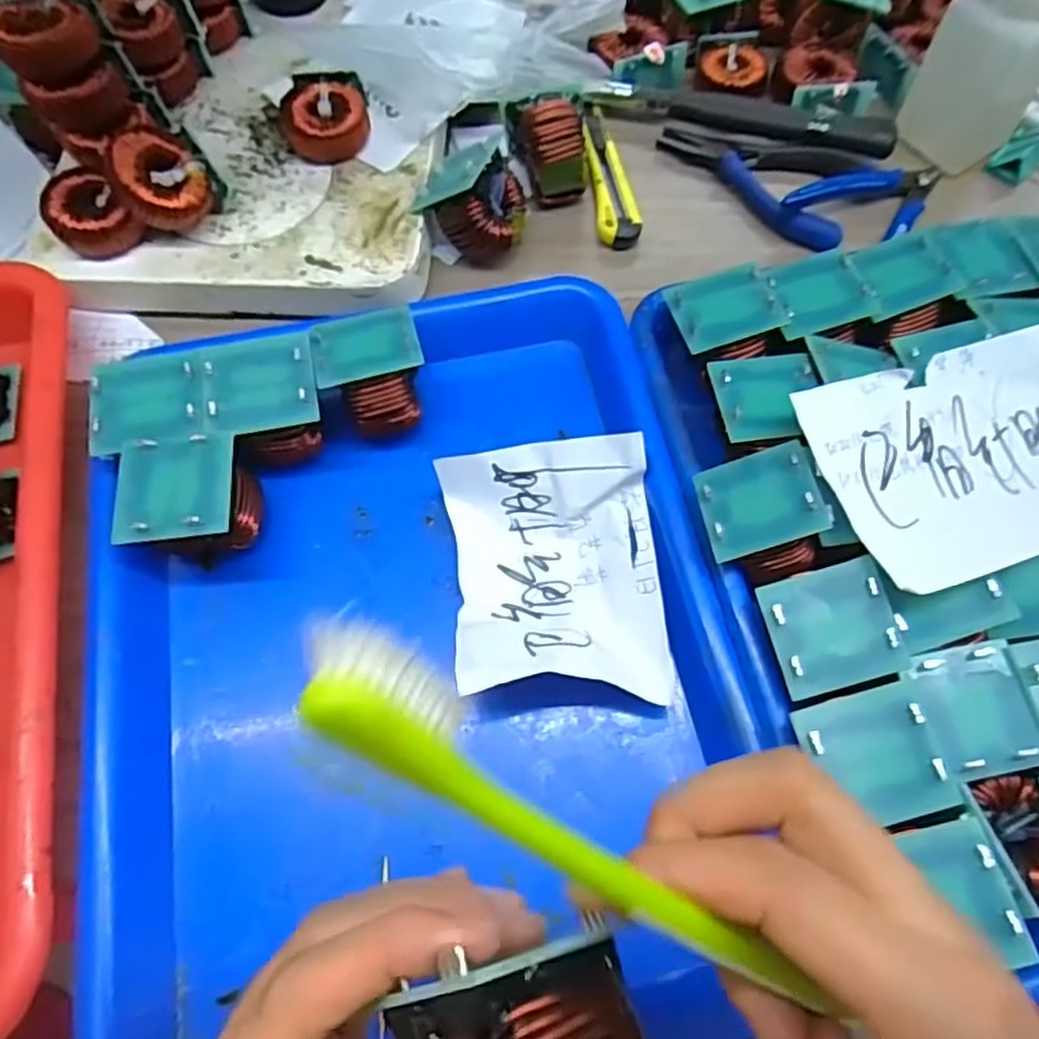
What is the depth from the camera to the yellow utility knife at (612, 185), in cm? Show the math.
Edges: (594, 103), (617, 250)
Actual span parallel to the image plane: about 8.9 cm
Span in the image = sqrt((617 - 594)^2 + (250 - 103)^2) = 149 px
Focal length: about 710 px
Distance from the camera = focal length * actual span / span in the image = 710 * 8.9 / 149 = 42.4 cm
